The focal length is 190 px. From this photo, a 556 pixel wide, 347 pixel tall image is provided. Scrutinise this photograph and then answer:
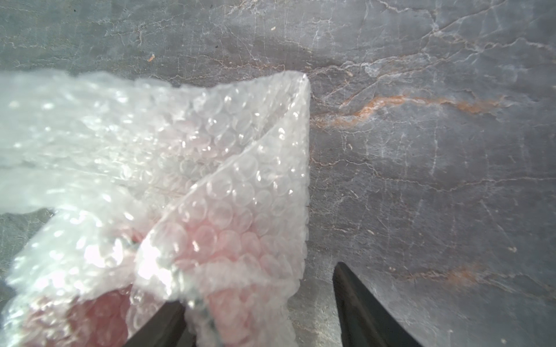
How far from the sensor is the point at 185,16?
0.655 ft

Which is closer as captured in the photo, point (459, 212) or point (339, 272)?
point (339, 272)

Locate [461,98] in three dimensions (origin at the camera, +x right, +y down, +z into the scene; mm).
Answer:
(129, -45, 132)

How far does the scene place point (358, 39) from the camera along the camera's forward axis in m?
0.152

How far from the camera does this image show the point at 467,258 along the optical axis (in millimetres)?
122

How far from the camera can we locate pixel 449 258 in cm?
12.4

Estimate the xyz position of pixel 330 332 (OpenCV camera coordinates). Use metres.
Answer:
(0.039, 0.106, 0.134)

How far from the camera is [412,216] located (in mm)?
132

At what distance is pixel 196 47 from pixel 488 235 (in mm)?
267

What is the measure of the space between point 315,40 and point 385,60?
2.22 inches

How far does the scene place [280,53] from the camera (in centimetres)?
16.8

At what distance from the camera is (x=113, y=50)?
0.220 metres

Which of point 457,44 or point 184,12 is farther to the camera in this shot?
point 184,12

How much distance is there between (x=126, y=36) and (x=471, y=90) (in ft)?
1.067

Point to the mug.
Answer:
[229, 240]

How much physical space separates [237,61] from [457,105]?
0.567ft

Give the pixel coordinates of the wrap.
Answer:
(180, 143)

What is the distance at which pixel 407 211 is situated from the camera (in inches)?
5.22

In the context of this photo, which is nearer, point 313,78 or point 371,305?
point 371,305
